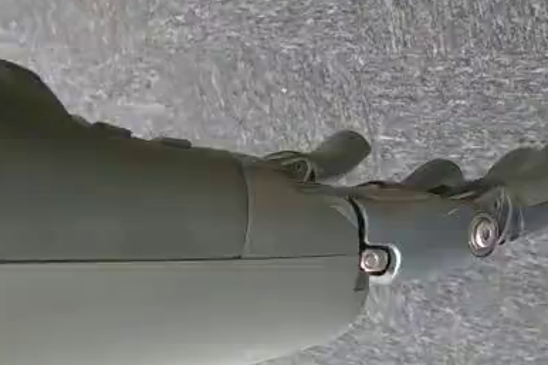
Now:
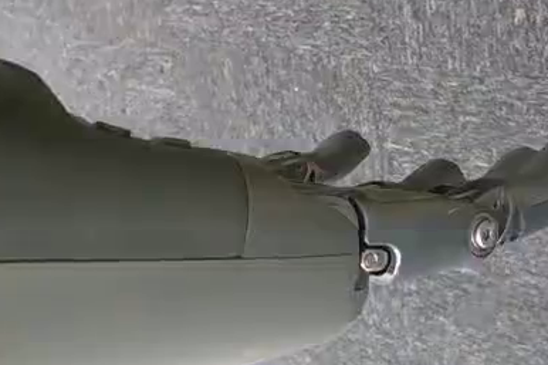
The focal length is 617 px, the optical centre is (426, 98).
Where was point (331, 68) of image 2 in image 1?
[317, 66]
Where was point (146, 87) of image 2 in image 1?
[135, 104]
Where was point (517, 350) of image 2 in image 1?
[525, 334]
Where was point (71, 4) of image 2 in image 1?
[54, 28]
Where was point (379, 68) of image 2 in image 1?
[365, 60]
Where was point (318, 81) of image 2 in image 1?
[305, 80]
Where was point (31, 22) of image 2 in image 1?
[16, 50]
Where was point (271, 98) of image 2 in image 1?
[260, 102]
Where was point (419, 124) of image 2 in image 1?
[409, 112]
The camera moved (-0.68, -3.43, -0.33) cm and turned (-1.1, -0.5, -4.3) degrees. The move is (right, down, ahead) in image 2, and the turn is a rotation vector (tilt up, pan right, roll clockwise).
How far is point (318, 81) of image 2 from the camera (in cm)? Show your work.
In image 1: (305, 80)
Lens distortion: small
Corrected for the turn = (305, 80) rotated by (1.1, 0.5, 4.3) degrees = (313, 59)
Disparity in y = 59 − 81 = -22 px
Pixels from centre = 59 − 98 = -39 px
Depth = (focal length × move down − pixels from centre × move ahead) ÷ disparity = (617 × (-3.43) − (-39) × (-0.33)) ÷ (-22) = (-2116.31 − 12.87) ÷ (-22) = -2129.18 ÷ (-22) = 96.8 cm
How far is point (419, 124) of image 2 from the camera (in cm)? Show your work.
In image 1: (409, 112)
Lens distortion: small
Corrected for the turn = (409, 112) rotated by (1.1, 0.5, 4.3) degrees = (414, 99)
Disparity in y = 99 − 124 = -25 px
Pixels from centre = 99 − 98 = 1 px
Depth = (focal length × move down − pixels from centre × move ahead) ÷ disparity = (617 × (-3.43) − 1 × (-0.33)) ÷ (-25) = (-2116.31 − (-0.33)) ÷ (-25) = -2115.98 ÷ (-25) = 84.6 cm
